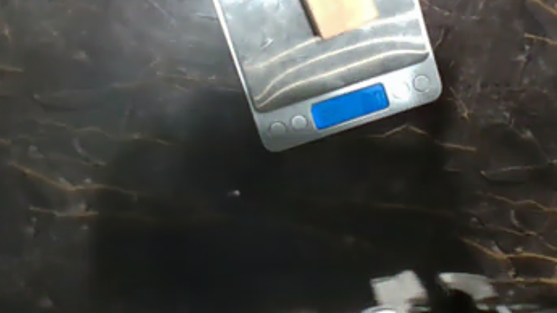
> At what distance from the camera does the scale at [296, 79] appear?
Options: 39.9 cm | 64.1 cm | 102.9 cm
39.9 cm
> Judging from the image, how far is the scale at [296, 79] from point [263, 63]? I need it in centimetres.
2.0 cm
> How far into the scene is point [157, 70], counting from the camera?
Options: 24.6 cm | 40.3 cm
40.3 cm
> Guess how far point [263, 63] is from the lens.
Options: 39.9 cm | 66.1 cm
39.9 cm
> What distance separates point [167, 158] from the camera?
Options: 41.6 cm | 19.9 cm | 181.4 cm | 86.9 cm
41.6 cm
